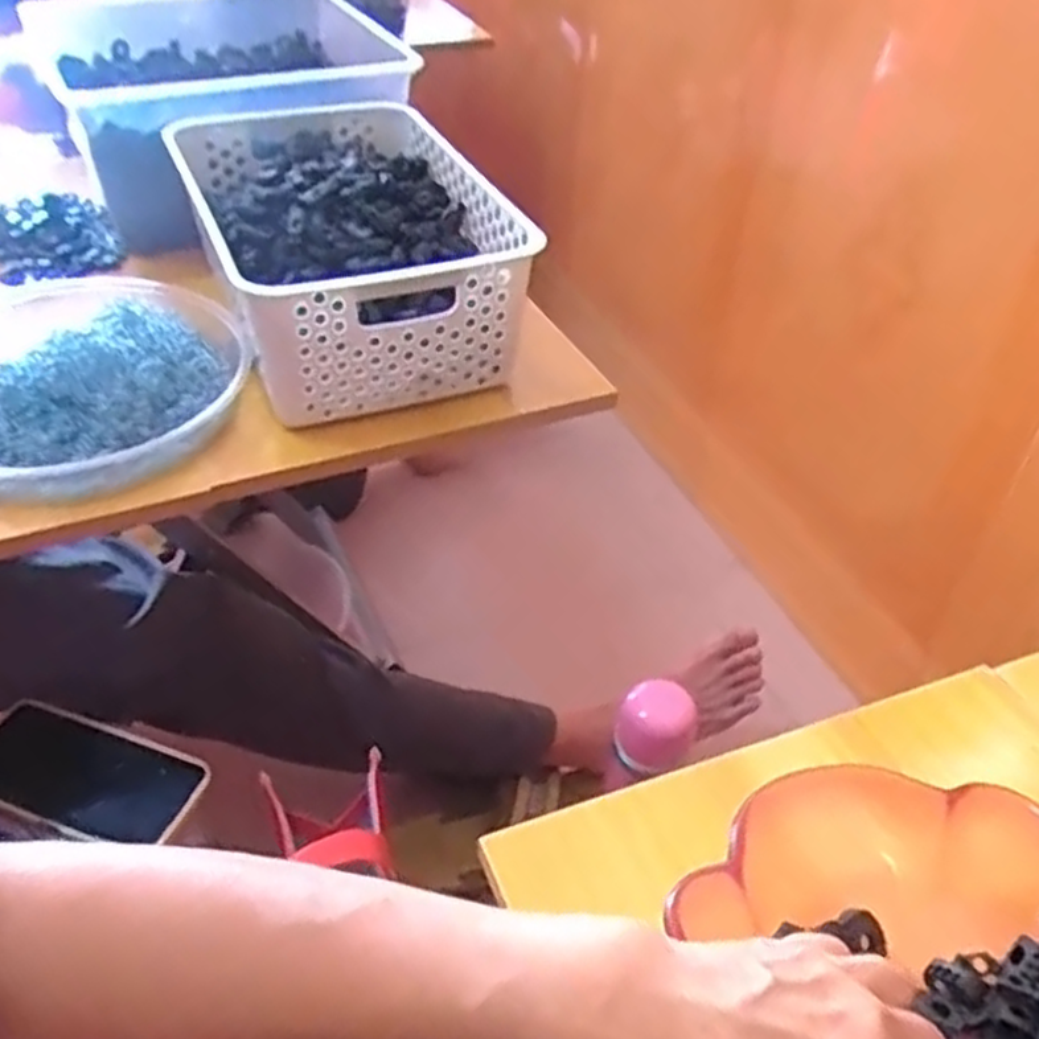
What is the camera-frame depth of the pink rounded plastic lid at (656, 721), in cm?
77.7
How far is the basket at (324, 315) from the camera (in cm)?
73.4
